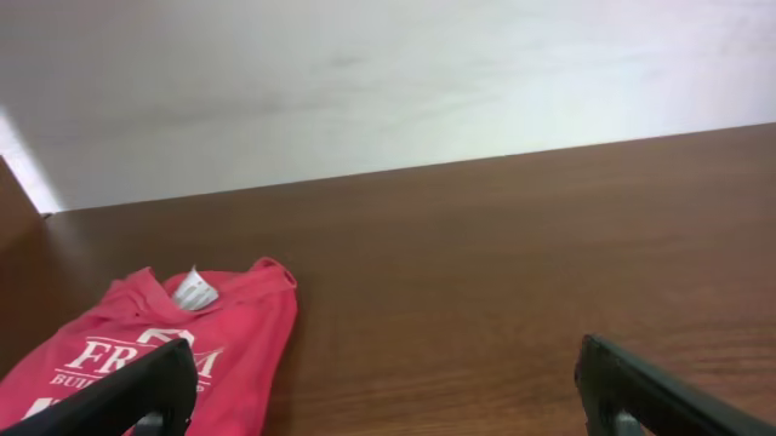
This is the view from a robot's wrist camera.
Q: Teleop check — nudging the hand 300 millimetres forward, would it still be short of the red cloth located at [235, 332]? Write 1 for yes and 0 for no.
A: 0
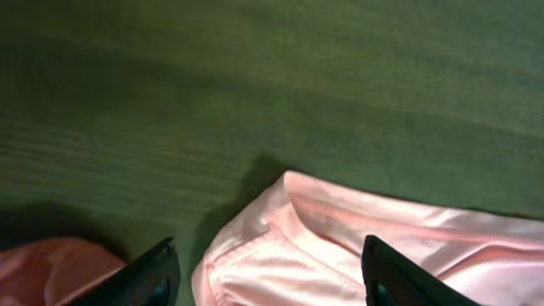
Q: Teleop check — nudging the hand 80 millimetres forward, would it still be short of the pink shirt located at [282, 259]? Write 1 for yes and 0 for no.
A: 0
